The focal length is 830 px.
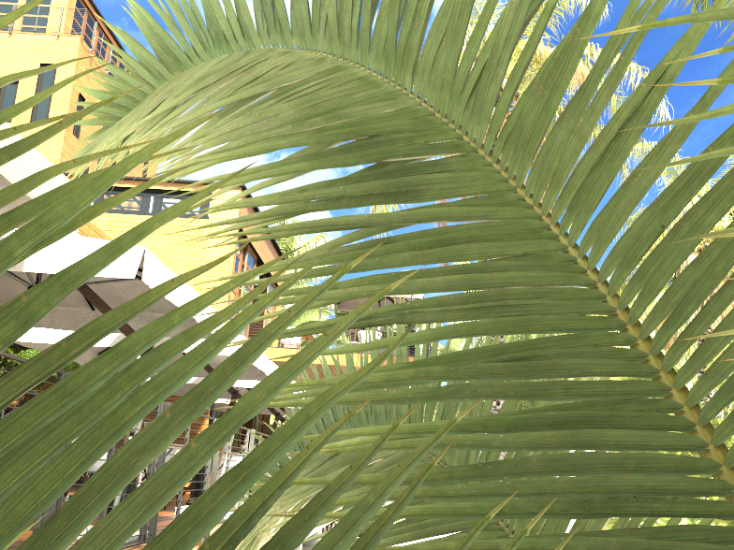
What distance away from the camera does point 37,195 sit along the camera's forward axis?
374cm

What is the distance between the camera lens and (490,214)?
32.0 inches

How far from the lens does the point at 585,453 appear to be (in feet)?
1.97

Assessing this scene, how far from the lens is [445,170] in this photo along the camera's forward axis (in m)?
0.88

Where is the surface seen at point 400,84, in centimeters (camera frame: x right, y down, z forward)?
(4, -25, 108)

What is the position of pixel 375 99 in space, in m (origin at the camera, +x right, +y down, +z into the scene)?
(0.01, -0.22, 1.05)

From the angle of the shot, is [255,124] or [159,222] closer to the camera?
[159,222]

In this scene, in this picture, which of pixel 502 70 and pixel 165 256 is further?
pixel 165 256

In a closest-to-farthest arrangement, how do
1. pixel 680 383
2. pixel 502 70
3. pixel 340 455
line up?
pixel 680 383, pixel 502 70, pixel 340 455

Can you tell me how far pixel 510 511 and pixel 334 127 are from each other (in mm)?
561

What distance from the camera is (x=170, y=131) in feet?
4.39

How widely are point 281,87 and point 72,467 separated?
2.88 ft

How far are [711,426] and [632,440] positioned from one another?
0.07 m

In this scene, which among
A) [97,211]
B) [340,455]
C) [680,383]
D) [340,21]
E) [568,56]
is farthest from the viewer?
[340,455]

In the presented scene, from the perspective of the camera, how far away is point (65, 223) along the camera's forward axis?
48cm

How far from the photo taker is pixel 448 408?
4.77 feet

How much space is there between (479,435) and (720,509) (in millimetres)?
180

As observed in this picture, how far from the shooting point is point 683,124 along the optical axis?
2.41 ft

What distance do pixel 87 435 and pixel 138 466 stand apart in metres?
0.03

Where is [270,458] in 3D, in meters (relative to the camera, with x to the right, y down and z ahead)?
(-0.05, 0.09, 0.42)

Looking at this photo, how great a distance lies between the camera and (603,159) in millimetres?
790

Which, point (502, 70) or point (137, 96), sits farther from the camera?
point (137, 96)

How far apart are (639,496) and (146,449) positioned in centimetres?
35
